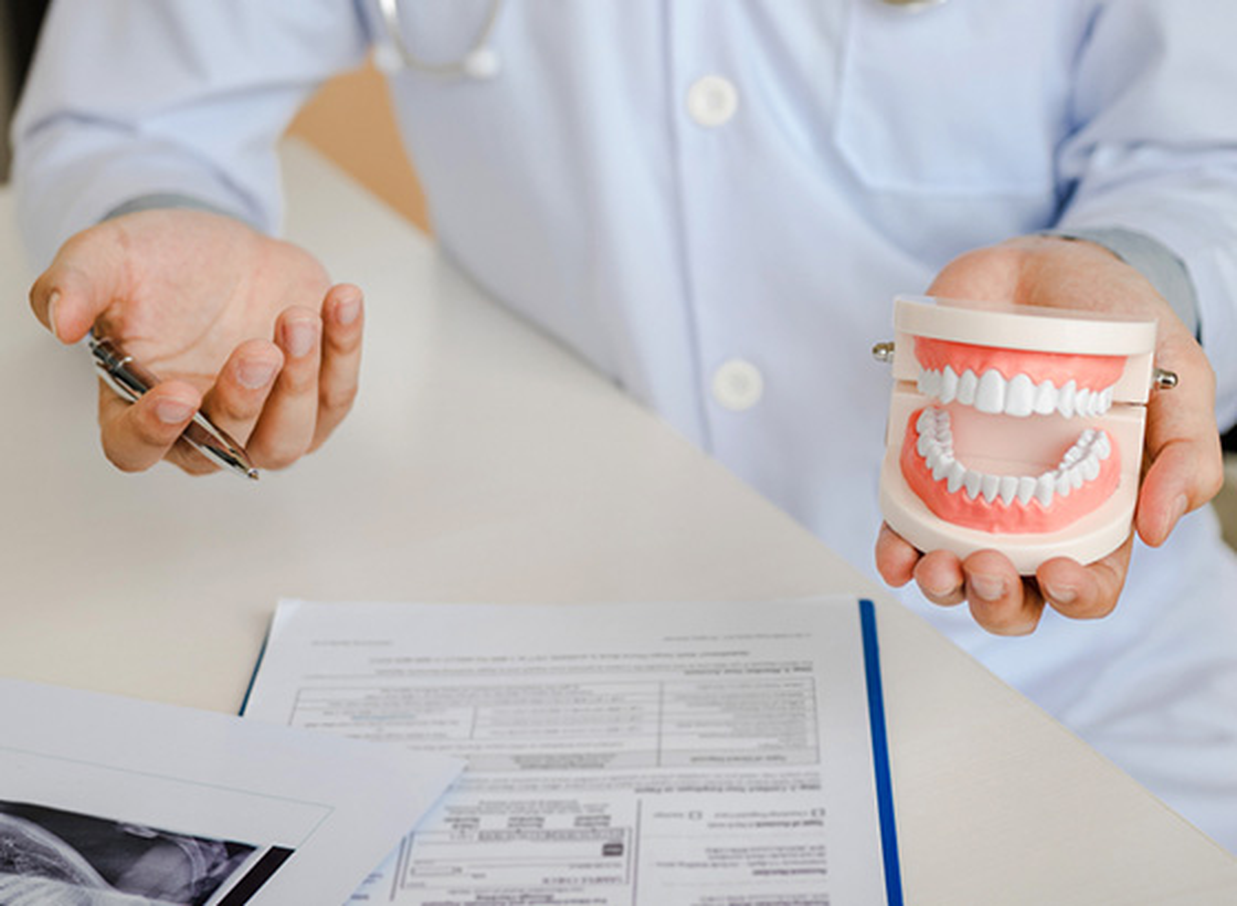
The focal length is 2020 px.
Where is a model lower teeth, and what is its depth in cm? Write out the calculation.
Pixel: (1008, 485)
Edge pixels: (917, 451), (1098, 473)
Span in pixels = √((1098 - 917)² + (473 - 451)²) = 182 px
Physical span ≈ 5.5 cm
Distance from the camera = focal length × physical span / span in pixels = 2020 × 5.5 / 182 = 61.0 cm
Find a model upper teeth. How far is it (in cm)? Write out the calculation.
Pixel: (1012, 394)
Edge pixels: (920, 383), (1112, 405)
Span in pixels = √((1112 - 920)² + (405 - 383)²) = 193 px
Physical span ≈ 5.7 cm
Distance from the camera = focal length × physical span / span in pixels = 2020 × 5.7 / 193 = 59.7 cm
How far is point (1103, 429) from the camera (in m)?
0.622
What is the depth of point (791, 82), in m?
0.815
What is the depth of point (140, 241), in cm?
71.7
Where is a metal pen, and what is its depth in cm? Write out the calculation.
Pixel: (144, 381)
Edge pixels: (87, 341), (257, 478)
Span in pixels = √((257 - 87)² + (478 - 341)²) = 218 px
Physical span ≈ 7.2 cm
Distance from the camera = focal length × physical span / span in pixels = 2020 × 7.2 / 218 = 66.7 cm
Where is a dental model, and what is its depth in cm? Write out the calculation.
Pixel: (1015, 429)
Edge pixels: (889, 427), (1140, 432)
Span in pixels = √((1140 - 889)² + (432 - 427)²) = 251 px
Physical span ≈ 7.6 cm
Distance from the camera = focal length × physical span / span in pixels = 2020 × 7.6 / 251 = 61.2 cm
